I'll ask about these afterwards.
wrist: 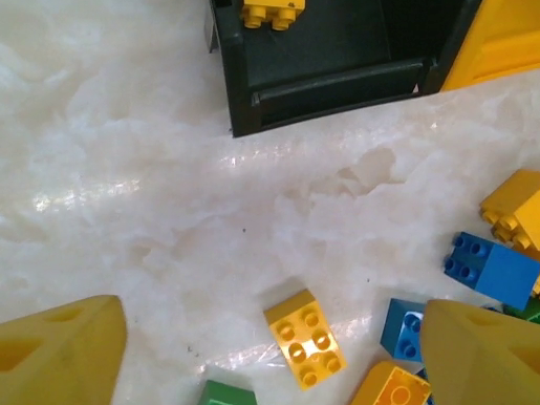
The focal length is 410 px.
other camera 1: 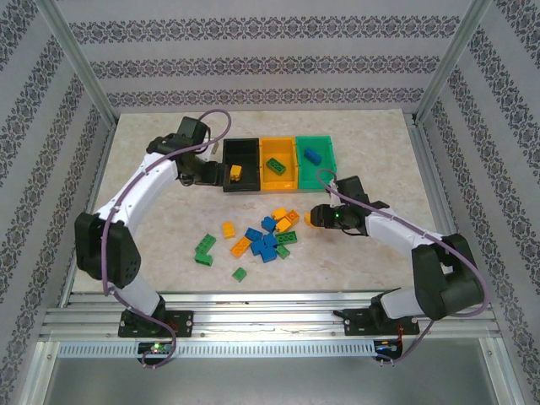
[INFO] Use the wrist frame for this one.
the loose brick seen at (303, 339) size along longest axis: 0.052m
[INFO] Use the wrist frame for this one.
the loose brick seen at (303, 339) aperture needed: 0.031m
